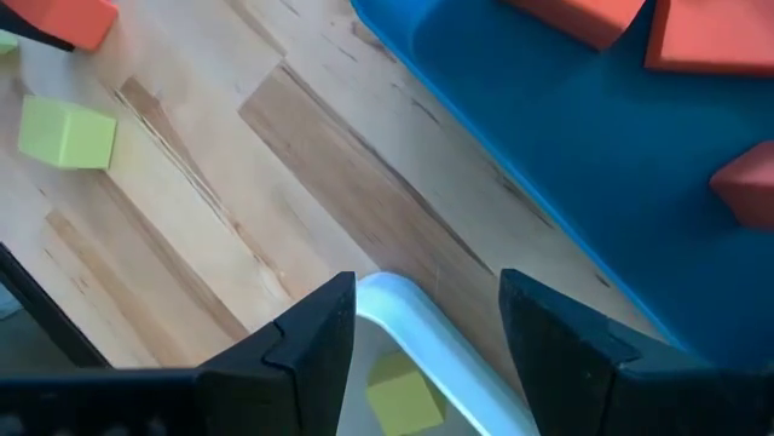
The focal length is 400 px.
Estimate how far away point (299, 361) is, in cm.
6.2
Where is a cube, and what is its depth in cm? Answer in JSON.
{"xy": [595, 19], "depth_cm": 15.6}
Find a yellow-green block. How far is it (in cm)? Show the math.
Pixel: (65, 132)
Opposite edges: (59, 167), (72, 104)
Apparent span = sqrt((72 - 59)^2 + (167 - 104)^2) = 64 px
Real span: about 3.5 cm
Depth = focal length * real span / apparent span = 400 * 3.5 / 64 = 21.9 cm
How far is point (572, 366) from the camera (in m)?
0.071
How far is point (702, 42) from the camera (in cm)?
16.0
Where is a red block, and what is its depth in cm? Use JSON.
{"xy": [743, 181], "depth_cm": 16.3}
